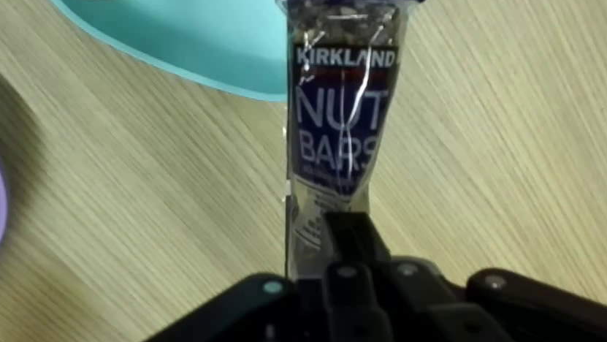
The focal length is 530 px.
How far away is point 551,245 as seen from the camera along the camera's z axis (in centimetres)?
35.3

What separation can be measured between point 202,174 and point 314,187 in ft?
0.511

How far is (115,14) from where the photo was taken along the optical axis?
255 millimetres

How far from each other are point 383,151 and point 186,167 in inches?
4.46

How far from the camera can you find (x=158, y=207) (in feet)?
1.009

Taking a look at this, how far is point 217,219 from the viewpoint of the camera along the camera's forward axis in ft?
1.036

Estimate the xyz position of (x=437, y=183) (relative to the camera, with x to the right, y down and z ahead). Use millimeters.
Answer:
(79, 8, 326)

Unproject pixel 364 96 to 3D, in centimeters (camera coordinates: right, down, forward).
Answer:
(1.6, -2.0, 15.0)

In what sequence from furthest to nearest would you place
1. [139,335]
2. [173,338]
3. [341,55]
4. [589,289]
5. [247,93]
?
[589,289], [139,335], [247,93], [341,55], [173,338]

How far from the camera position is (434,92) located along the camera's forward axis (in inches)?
12.01

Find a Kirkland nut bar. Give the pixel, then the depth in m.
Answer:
[339, 101], 0.150 m

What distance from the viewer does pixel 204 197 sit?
1.015ft

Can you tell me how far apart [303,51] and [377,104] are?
2.5 centimetres

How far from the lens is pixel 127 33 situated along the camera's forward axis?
9.89 inches

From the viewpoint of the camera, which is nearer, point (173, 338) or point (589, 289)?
point (173, 338)

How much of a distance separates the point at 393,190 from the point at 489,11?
10.9 cm

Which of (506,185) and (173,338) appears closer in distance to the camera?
(173,338)

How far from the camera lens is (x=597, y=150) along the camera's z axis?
0.332 metres
